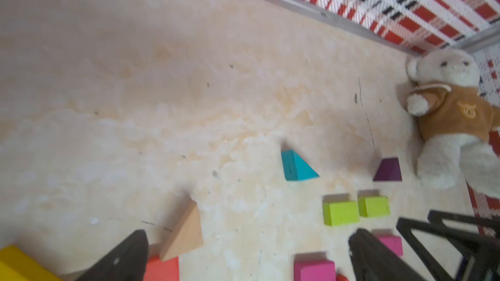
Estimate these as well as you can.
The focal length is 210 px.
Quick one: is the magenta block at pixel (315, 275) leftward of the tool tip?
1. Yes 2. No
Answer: 2
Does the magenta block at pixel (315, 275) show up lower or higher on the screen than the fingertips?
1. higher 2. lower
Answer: 2
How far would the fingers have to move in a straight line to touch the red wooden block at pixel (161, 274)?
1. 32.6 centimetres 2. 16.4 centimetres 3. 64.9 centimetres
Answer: 2
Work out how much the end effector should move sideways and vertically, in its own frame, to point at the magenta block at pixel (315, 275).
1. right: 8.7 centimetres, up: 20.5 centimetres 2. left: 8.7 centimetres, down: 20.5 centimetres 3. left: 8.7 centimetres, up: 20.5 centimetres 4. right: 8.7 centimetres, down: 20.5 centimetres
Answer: 4
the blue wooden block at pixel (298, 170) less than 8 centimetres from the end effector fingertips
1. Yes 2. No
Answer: 2
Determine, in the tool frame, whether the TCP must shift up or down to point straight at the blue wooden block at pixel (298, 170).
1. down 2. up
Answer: 1
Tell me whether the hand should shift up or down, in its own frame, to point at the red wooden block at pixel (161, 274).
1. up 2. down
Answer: 2
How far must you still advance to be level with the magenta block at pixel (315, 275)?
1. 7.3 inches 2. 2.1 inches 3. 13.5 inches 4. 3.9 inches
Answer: 4
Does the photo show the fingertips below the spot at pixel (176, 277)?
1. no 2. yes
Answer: 1
